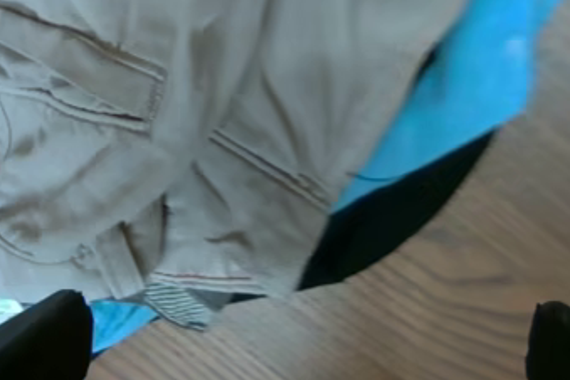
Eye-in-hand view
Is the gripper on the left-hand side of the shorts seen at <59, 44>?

No

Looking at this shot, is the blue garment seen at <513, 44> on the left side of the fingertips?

No

